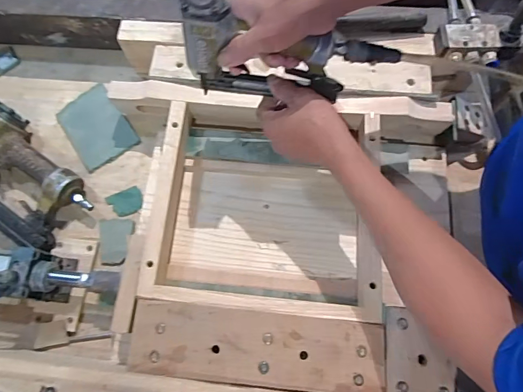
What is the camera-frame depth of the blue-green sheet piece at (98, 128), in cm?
61.9
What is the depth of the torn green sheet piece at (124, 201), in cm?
57.6
